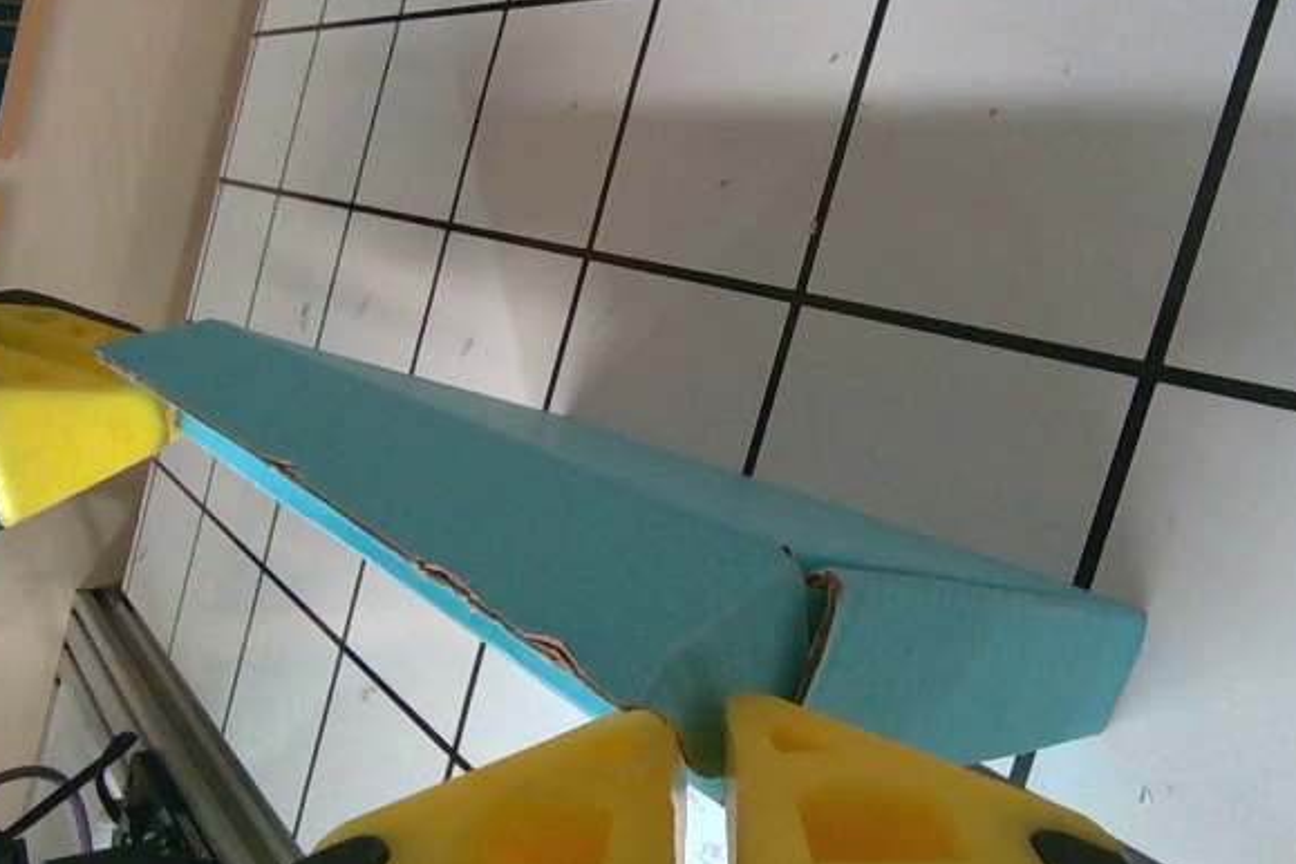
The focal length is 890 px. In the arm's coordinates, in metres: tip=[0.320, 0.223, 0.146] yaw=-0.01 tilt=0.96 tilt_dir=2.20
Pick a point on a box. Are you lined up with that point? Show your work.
Box: pixel (372, 522)
Where the gripper would land, going straight down: (961, 708)
Gap right in the image ≈ -0.042 m
Gap up in the image ≈ 0.027 m
Image right, in the arm's axes = (cos(yaw), sin(yaw)) = (cos(-0.01), sin(-0.01)) = (1.000, -0.010)
Image up, in the arm's axes = (-sin(yaw), cos(yaw)) = (0.010, 1.000)
Move = gap right · image right + gap up · image up = -0.042 · (1.000, -0.010) + 0.027 · (0.010, 1.000) = (-0.042, 0.027) m
Goal = tip + move = (0.320, 0.223) + (-0.042, 0.027) = (0.278, 0.250) m
Distance to move = √((-0.042)² + 0.027²) = 0.050 m
Lined up (within 0.02 m)? 0.050 ≥ 0.02, so no
